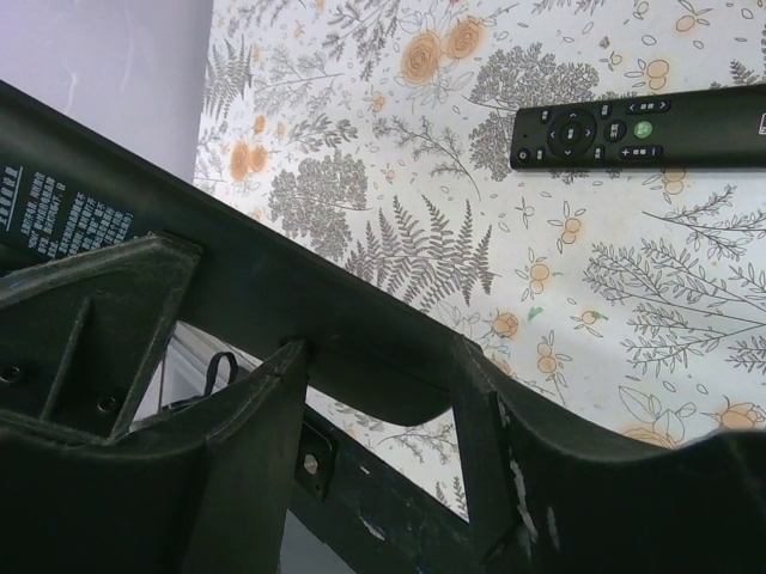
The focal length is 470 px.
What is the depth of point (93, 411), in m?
0.155
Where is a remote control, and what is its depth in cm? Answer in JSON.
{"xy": [709, 128], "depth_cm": 23.2}
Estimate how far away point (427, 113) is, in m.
0.368
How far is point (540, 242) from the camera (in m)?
0.308
